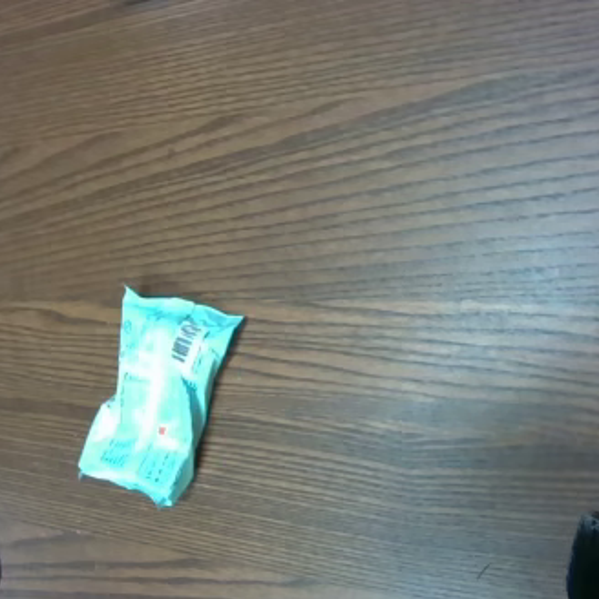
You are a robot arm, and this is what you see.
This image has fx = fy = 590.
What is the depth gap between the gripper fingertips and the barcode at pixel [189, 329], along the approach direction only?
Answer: approx. 263 millimetres
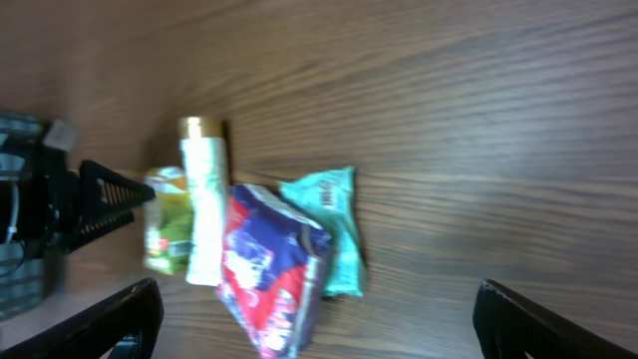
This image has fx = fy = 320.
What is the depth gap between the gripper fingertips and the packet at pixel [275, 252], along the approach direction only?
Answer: approx. 144 millimetres
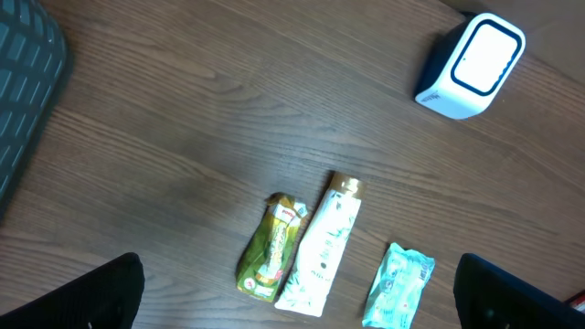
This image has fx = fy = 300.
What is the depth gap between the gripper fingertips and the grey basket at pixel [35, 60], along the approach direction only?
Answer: approx. 242 millimetres
